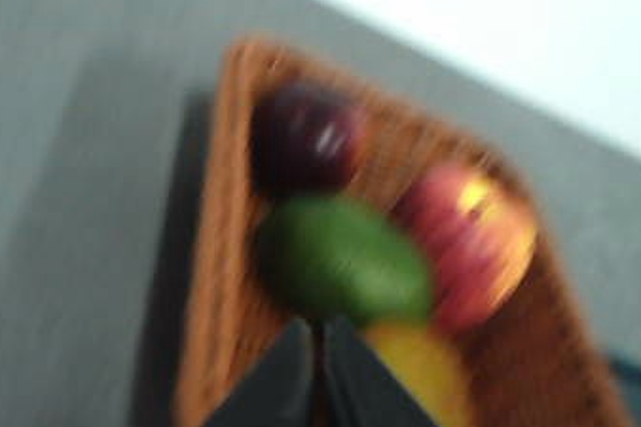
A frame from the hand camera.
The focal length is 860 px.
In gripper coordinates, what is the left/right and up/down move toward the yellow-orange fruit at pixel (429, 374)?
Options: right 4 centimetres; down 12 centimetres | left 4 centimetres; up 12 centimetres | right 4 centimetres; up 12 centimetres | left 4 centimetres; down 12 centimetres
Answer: right 4 centimetres; down 12 centimetres
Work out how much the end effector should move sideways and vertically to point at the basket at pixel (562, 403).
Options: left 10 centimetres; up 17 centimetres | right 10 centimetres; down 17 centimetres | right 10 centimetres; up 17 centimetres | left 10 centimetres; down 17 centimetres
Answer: right 10 centimetres; down 17 centimetres
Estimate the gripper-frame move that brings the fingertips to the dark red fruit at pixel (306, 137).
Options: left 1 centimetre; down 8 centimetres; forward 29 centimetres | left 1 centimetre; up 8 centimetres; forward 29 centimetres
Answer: left 1 centimetre; down 8 centimetres; forward 29 centimetres
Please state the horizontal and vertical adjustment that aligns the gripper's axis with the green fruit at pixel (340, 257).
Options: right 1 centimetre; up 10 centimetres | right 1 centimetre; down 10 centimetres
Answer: right 1 centimetre; down 10 centimetres
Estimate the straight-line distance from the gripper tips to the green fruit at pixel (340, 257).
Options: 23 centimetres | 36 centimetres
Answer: 23 centimetres
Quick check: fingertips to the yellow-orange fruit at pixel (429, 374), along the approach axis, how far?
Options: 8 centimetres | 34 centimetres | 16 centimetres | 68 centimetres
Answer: 16 centimetres
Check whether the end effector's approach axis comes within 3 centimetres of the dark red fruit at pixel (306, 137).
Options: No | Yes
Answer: No
